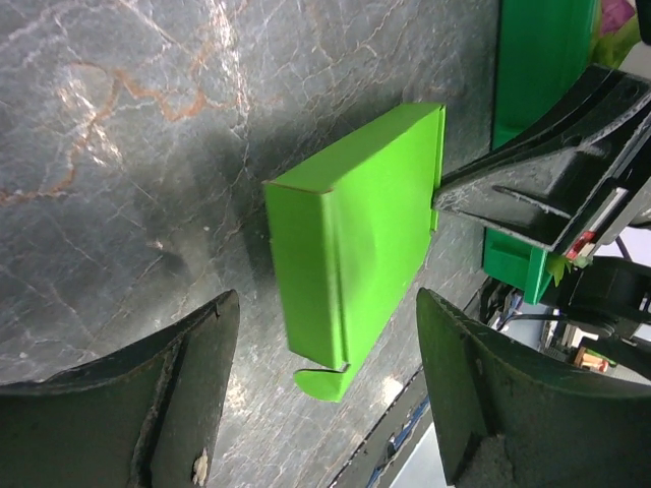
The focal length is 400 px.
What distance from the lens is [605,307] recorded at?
42.9 centimetres

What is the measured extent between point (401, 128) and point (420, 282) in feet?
0.563

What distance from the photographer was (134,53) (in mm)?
116

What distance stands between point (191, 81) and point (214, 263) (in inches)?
2.70

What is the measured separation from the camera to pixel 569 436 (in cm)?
5.6

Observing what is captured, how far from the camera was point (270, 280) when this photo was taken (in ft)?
0.619

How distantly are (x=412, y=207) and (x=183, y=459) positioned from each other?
0.154 metres

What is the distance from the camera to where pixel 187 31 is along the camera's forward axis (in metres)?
0.125

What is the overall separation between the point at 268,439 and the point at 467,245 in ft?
0.825

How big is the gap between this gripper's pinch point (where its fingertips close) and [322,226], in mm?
32

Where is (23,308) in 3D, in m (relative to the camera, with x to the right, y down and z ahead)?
(-0.089, 0.018, 0.114)

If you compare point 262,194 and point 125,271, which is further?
point 262,194

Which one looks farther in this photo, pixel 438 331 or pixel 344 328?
pixel 344 328

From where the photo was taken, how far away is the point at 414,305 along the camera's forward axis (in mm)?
327

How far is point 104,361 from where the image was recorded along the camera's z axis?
82 mm

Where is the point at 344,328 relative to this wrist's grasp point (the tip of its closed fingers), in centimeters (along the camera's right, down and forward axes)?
(0.7, 1.4, 0.8)

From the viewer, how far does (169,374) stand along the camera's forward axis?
0.279 ft

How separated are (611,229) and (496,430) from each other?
0.200 meters

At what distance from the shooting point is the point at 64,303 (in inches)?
4.81

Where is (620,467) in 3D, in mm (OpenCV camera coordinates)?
(36, 28, 49)

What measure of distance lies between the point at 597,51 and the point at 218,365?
12.49 inches

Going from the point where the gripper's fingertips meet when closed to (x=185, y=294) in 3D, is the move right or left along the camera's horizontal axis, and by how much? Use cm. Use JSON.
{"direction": "left", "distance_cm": 5.5}

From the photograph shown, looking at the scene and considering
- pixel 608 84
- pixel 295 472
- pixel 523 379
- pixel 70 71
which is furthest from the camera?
pixel 295 472

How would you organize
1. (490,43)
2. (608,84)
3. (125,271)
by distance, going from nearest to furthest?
(125,271)
(608,84)
(490,43)

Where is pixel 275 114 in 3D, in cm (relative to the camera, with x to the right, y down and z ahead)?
(-2.3, -5.3, 16.1)

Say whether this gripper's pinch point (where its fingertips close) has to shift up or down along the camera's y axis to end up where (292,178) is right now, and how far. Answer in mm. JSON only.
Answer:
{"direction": "up", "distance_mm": 42}

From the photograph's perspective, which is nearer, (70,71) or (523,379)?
(523,379)
